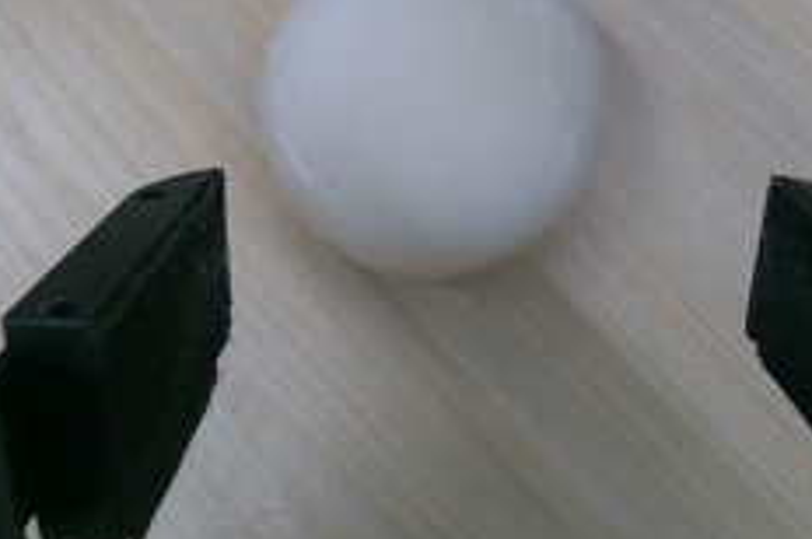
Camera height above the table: 6.6 inches.
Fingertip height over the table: 2.2 inches.
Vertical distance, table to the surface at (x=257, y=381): 0.0 inches.
